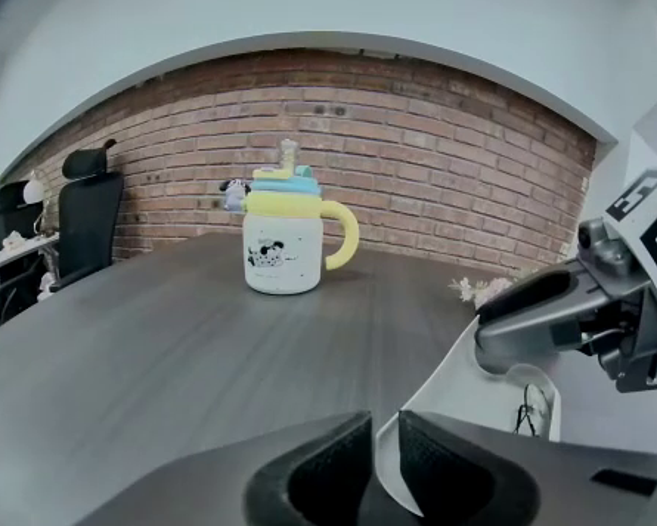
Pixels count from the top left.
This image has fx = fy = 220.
What's the distance to the spot at 387,479 from the camera position? Answer: 0.091 metres.
What's the depth of the surface at 334,361 in this frame? Answer: Estimated at 0.194 metres.
Compare the depth of the surface at 334,398 and the surface at 235,217; which is closer to the camera? Answer: The surface at 334,398 is in front.
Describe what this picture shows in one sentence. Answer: A white cup with a yellow handle and a blue and yellow lid stands on a dark grey table in front of a brick wall, with black gripper jaws in the foreground, another robotic gripper and a white tray on the right, and office chairs on the left.
What is the distance between the camera and the surface at 291,384? Answer: Roughly 0.164 metres.
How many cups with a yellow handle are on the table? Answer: Just one
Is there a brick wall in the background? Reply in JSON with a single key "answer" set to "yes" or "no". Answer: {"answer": "yes"}
